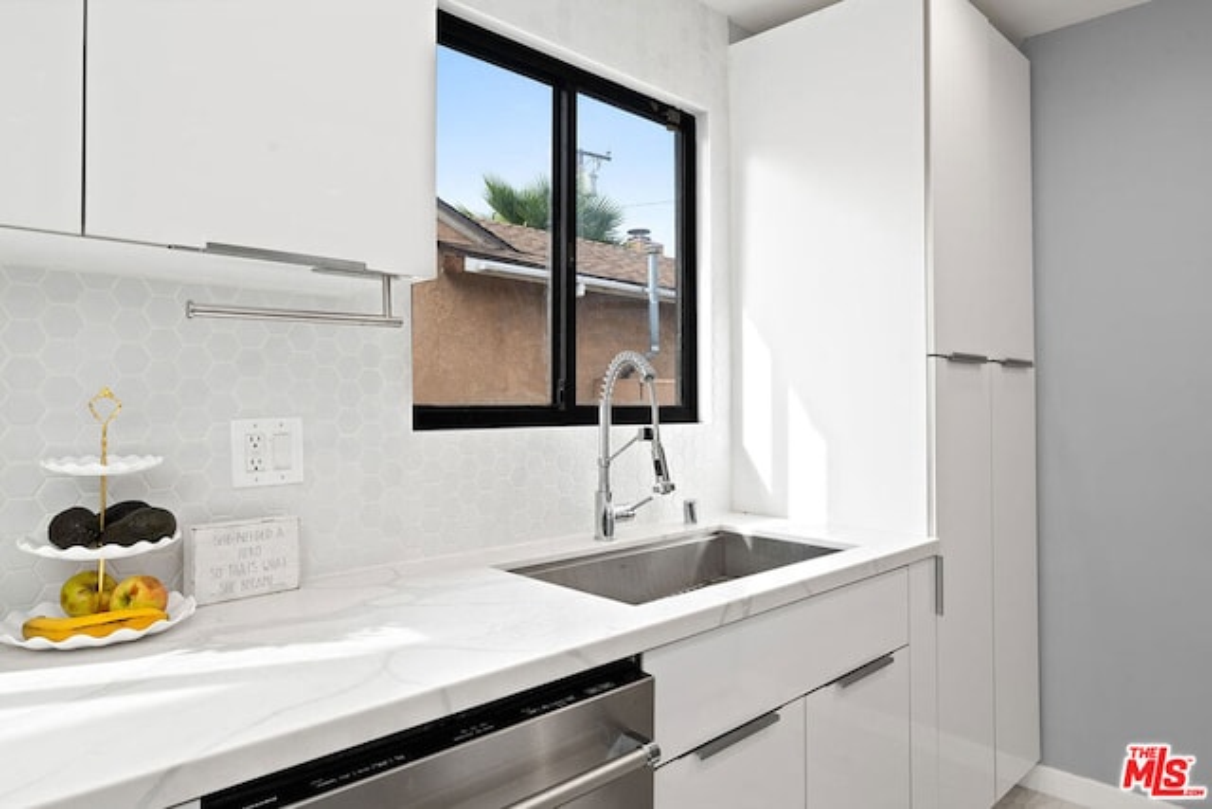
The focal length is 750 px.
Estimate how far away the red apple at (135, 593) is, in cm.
117.1
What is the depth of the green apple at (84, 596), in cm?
117.3
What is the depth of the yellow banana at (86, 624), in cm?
110.8
